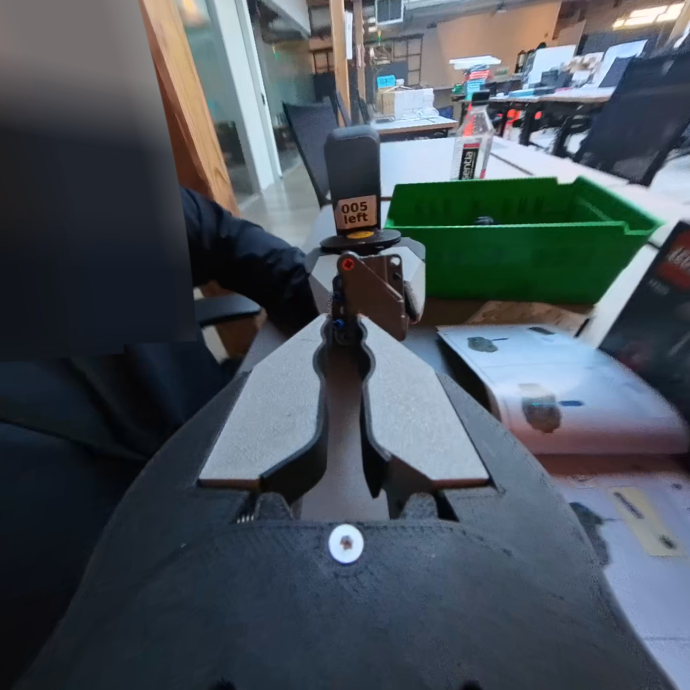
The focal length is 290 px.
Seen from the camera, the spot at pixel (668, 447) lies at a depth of 0.20 m.
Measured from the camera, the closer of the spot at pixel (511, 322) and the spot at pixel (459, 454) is the spot at pixel (459, 454).
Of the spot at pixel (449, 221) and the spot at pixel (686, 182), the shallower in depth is the spot at pixel (449, 221).
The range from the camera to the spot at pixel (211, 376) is 0.37 m.
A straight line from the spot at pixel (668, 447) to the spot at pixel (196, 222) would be 0.50 m long.
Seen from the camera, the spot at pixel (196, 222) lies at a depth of 0.36 m.
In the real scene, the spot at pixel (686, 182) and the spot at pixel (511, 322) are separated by 4.61 m, point to point.
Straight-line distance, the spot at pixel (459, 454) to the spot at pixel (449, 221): 0.52 m.
